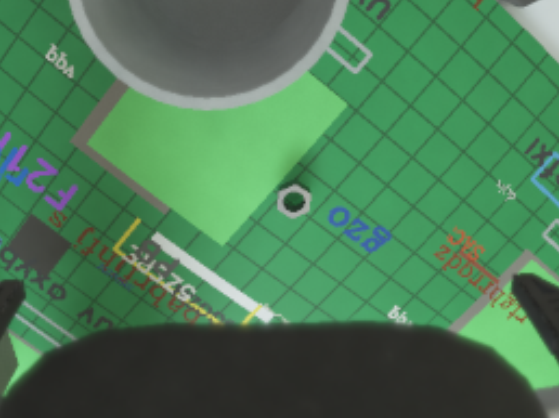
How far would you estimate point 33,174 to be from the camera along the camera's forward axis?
0.863 feet

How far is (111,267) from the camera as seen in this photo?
280 mm

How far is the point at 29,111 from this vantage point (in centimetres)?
25.2

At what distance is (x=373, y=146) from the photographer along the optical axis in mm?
261

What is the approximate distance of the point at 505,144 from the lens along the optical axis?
0.861ft

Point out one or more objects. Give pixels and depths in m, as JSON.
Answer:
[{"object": "nut", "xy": [293, 209], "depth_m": 0.267}]

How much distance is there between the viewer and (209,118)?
25.5 centimetres
